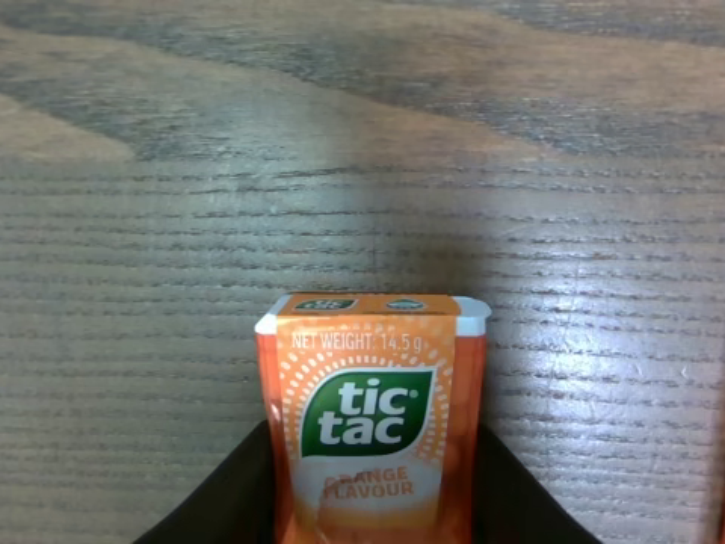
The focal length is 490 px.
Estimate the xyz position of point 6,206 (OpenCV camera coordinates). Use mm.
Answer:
(-67, -12, 92)

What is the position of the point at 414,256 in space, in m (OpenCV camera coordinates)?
(0.010, -0.003, 0.091)

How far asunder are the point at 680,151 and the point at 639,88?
1.3cm

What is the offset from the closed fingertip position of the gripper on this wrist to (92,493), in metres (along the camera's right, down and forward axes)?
(-0.056, 0.010, 0.004)

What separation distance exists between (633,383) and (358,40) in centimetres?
8.0

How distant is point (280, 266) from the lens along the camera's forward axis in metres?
0.091

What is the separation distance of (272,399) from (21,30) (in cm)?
7.9

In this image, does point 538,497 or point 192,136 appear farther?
point 192,136

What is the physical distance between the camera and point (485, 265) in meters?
0.089

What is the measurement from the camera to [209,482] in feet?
0.240

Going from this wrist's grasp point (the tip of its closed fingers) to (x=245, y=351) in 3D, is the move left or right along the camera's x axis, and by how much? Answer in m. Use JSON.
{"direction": "left", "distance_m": 0.023}

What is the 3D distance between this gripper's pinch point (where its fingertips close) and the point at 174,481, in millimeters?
39

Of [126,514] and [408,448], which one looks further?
[126,514]

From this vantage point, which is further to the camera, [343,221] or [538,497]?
[343,221]

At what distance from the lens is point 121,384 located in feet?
0.315

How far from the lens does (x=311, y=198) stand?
0.089 metres

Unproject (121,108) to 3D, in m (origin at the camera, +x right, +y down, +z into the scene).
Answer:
(-0.043, -0.029, 0.088)

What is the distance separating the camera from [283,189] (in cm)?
8.9

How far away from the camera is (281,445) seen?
0.267ft

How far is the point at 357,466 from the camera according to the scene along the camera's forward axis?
0.080m

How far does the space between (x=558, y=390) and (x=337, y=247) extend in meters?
0.050

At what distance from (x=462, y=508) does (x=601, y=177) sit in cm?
5.9

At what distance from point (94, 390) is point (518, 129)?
0.094 metres

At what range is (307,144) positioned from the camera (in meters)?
0.087
